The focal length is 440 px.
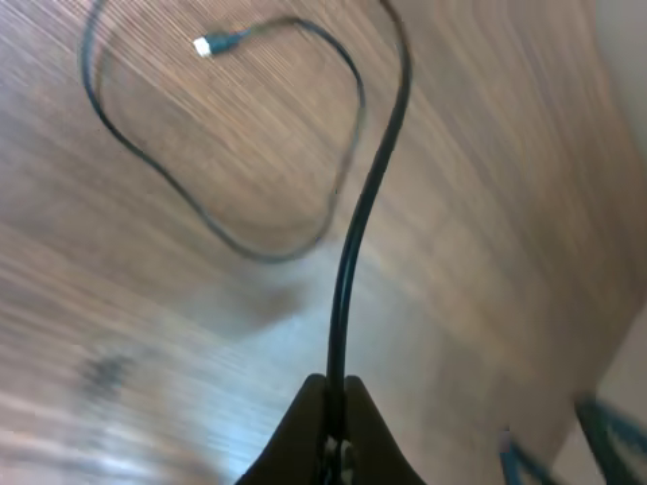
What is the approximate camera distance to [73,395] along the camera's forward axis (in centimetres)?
31.2

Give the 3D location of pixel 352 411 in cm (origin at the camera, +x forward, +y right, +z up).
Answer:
(7.4, 0.5, -2.9)

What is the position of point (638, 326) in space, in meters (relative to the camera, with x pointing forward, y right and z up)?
(0.776, 0.577, -0.154)

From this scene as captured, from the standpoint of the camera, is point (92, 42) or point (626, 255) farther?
point (626, 255)

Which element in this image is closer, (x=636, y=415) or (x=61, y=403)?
(x=61, y=403)

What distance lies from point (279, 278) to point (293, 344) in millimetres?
68

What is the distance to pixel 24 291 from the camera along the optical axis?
28.1 cm

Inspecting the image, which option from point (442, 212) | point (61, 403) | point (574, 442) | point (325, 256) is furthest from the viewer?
point (574, 442)

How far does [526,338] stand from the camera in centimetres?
60.3

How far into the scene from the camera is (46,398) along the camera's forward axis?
0.303 m

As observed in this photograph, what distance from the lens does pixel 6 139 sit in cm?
25.7

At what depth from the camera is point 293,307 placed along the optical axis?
388 millimetres

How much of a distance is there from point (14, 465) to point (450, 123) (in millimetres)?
451

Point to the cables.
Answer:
(347, 263)

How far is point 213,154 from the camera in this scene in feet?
1.046

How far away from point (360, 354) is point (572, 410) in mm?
528

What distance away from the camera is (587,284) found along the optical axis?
65.5cm

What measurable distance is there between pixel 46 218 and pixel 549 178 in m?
0.528
